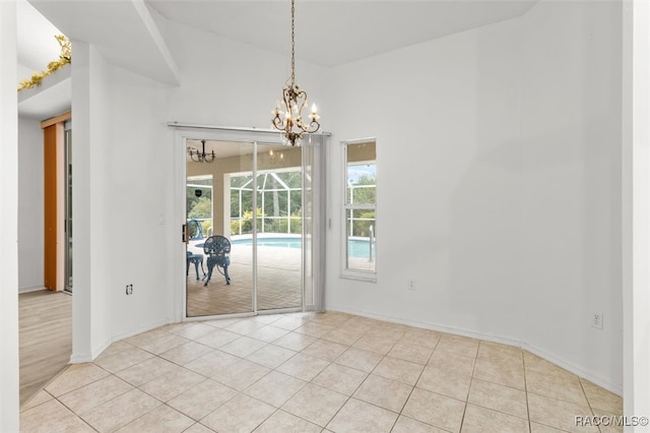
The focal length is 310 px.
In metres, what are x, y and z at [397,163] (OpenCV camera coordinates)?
(0.92, -0.68, 3.87)

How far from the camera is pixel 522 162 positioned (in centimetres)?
316

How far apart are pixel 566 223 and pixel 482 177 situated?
2.91ft

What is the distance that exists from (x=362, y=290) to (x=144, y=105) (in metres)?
3.51

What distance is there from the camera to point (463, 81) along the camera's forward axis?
3455 millimetres

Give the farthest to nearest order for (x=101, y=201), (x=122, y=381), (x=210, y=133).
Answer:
(x=210, y=133) → (x=101, y=201) → (x=122, y=381)

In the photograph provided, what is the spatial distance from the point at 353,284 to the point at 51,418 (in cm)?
314

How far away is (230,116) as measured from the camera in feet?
12.9

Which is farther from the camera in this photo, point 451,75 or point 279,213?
point 279,213

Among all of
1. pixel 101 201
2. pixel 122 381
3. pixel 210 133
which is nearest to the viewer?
pixel 122 381

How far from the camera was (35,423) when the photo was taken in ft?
6.52

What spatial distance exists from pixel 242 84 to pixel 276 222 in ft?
6.09

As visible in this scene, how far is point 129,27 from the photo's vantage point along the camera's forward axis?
2.61m

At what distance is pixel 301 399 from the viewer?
2.25m

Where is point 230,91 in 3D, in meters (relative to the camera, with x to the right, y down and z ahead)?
(-1.22, -1.60, 3.93)

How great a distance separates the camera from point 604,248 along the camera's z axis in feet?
8.14

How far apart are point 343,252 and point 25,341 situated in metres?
3.71

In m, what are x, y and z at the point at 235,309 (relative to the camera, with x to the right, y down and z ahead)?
(-1.20, 1.24, 4.06)

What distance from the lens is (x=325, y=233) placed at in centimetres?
431

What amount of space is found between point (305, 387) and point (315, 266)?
193cm

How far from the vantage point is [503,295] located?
3283 millimetres

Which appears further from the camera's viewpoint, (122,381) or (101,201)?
(101,201)

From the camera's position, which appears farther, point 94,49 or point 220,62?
point 220,62
